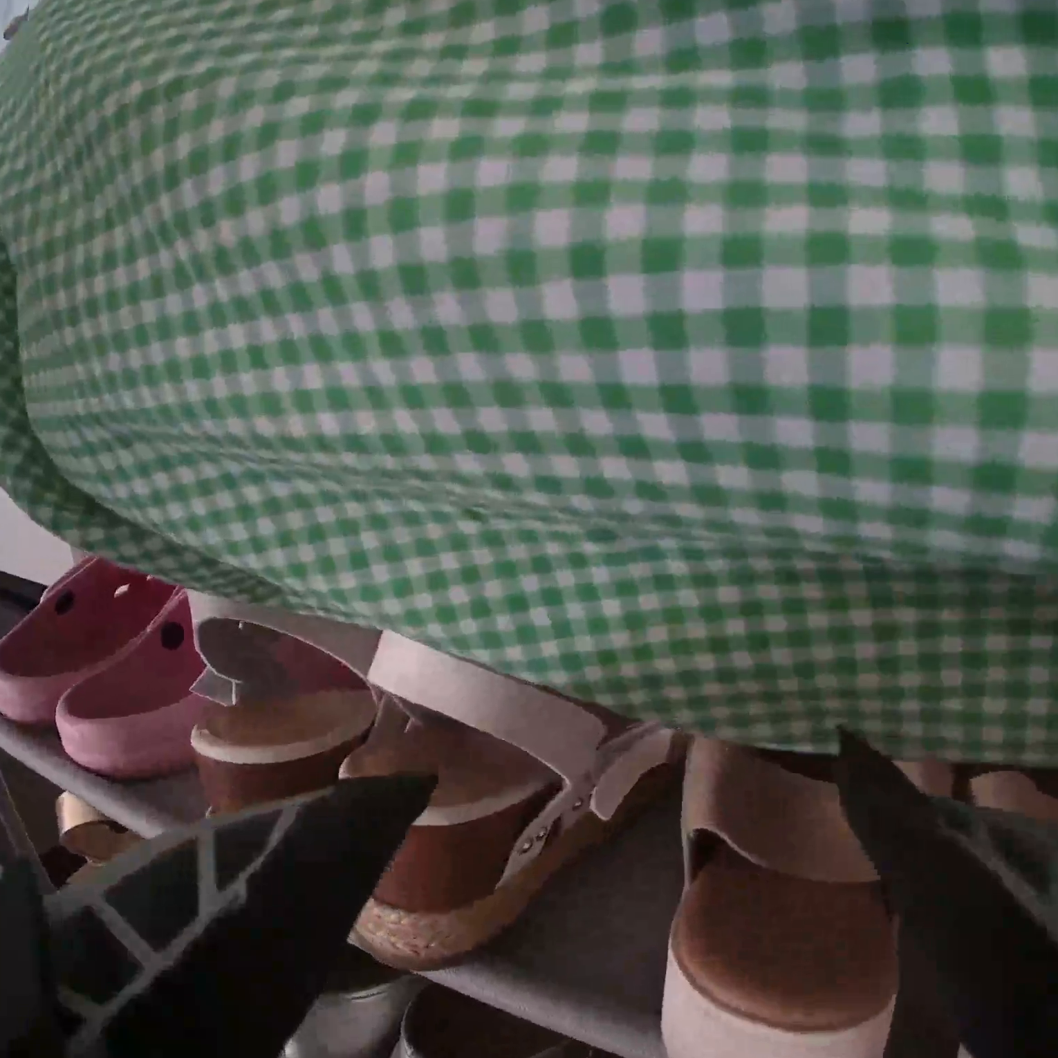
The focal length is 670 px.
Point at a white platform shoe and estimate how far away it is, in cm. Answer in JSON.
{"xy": [782, 987], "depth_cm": 15.7}
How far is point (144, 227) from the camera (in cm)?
8.8
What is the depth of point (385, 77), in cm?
7.1
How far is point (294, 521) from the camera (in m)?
0.12
